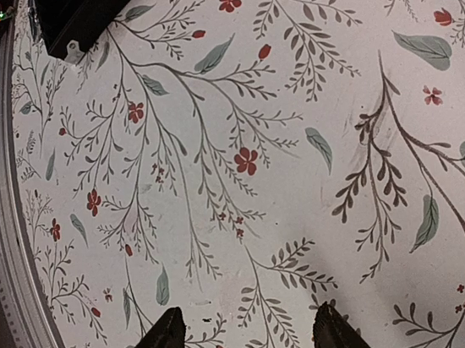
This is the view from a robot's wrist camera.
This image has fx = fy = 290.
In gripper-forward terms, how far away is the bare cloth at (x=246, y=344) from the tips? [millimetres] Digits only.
26
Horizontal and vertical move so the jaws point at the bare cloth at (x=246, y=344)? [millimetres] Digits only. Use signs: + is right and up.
(-1, -60)
